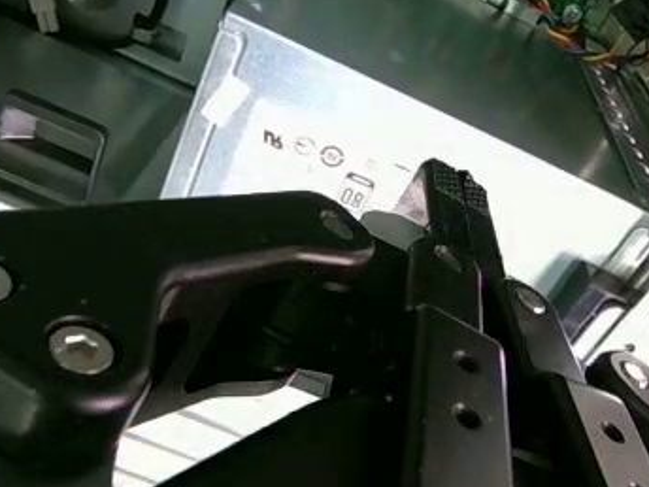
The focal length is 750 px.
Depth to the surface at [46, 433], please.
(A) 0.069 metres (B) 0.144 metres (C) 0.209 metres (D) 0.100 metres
A

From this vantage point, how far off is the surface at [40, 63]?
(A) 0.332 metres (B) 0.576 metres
A

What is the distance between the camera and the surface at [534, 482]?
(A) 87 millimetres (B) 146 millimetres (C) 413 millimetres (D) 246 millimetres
A

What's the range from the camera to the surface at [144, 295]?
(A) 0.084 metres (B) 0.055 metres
A

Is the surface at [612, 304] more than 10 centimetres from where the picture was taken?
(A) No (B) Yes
B

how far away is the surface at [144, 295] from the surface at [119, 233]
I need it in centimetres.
1.2 centimetres

